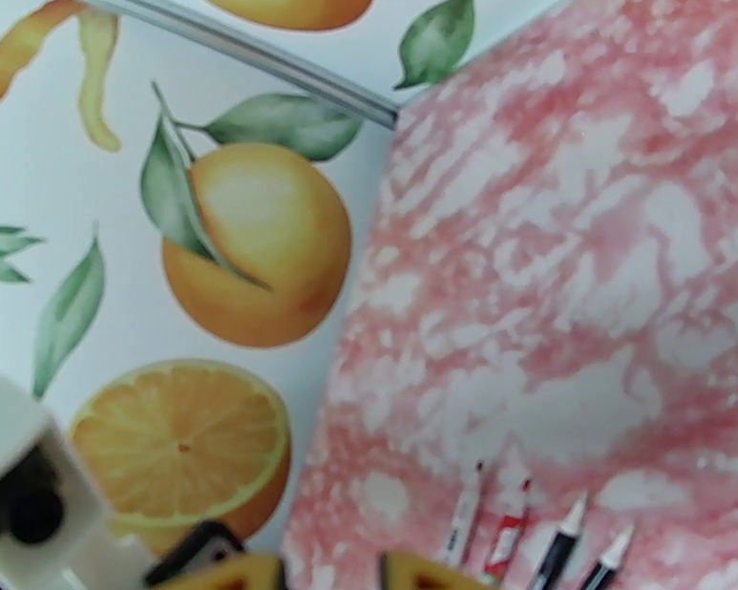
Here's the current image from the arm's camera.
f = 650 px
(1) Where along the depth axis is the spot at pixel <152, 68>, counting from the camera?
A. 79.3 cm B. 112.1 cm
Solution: A
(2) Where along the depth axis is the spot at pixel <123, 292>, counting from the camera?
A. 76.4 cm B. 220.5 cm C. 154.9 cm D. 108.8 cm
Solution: A
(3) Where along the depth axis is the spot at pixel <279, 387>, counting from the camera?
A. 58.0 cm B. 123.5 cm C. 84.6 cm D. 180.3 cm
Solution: C
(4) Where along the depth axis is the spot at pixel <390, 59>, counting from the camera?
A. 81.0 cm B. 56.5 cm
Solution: A
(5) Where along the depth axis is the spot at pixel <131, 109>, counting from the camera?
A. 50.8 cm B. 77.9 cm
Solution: B
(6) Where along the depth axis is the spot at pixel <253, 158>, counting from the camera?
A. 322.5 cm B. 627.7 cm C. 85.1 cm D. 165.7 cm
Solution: C
